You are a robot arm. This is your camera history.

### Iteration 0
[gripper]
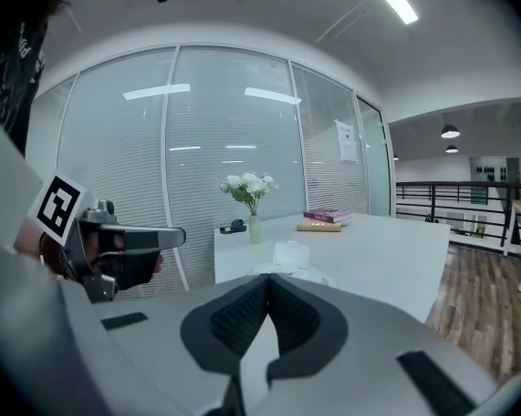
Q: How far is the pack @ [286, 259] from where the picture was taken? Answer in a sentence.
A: It's roughly 30.6 cm from the lens.
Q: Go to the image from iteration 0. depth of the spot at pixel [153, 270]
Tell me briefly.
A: Depth: 15.2 cm.

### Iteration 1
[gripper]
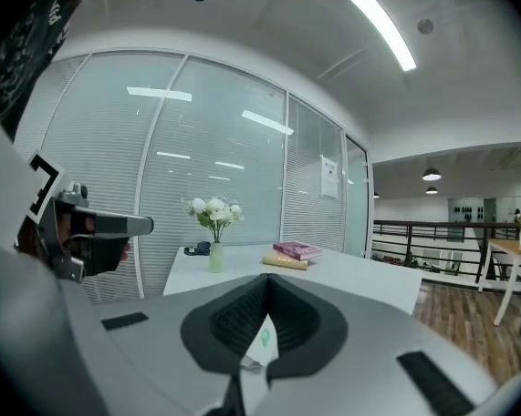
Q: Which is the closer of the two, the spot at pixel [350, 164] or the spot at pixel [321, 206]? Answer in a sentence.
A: The spot at pixel [321, 206] is closer to the camera.
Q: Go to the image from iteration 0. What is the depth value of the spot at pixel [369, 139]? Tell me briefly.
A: Roughly 162.0 cm.
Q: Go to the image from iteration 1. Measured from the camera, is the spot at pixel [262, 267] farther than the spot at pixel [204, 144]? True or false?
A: False
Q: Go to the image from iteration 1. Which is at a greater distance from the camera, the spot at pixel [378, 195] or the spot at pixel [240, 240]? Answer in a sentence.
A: The farther one is the spot at pixel [378, 195].
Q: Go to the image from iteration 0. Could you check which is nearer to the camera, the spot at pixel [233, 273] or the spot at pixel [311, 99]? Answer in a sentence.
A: The spot at pixel [233, 273] is closest.
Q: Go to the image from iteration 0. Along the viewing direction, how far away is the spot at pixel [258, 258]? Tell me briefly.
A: Close to 44.8 cm.
